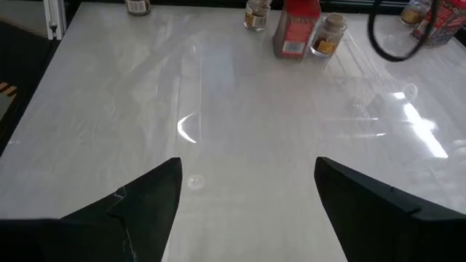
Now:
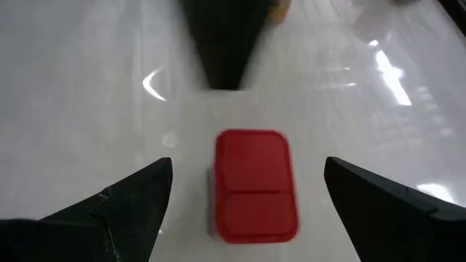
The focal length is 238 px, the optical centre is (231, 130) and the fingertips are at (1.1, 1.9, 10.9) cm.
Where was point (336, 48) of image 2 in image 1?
[362, 100]
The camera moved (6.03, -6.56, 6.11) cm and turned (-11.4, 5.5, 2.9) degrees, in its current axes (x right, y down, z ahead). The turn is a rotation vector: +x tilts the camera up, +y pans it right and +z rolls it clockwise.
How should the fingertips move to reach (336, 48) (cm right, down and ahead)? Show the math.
Same point in image 1: (362, 100)
Lens distortion: small
Without the rotation = (362, 100) rotated by (11.4, -5.5, -2.9) degrees = (336, 46)
Parallax in y = 46 − 48 = -2 px, too small to triangulate
Depth ≈ 30.8 cm
Right of the camera ≈ 13.8 cm
Down from the camera ≈ -10.7 cm
From the fingertips = (right, down, depth) − fingertips = (13.8, -10.7, 30.8) − (1.1, 1.9, 10.9) = (12.7, -12.6, 19.9) cm
Between the fingers? no
